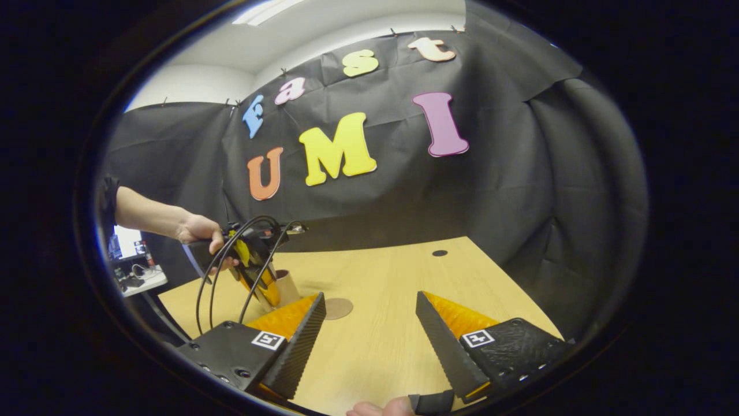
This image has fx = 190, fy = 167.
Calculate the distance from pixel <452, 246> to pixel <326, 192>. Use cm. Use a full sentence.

The direct distance between pixel <452, 246> and pixel <326, 192> works out to 58.9 cm.

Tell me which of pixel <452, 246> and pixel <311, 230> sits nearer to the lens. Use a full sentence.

Pixel <452, 246> and pixel <311, 230> differ in depth, and the closer of them is pixel <452, 246>.

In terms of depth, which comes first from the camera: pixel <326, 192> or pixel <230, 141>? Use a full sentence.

When pixel <326, 192> and pixel <230, 141> are compared by distance to the camera, the closer is pixel <326, 192>.

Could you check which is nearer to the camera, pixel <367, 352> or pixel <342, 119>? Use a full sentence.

Of the two, pixel <367, 352> and pixel <342, 119>, the one nearest the camera is pixel <367, 352>.

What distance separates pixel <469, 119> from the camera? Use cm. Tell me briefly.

Measured from the camera, pixel <469, 119> is 57.7 cm away.

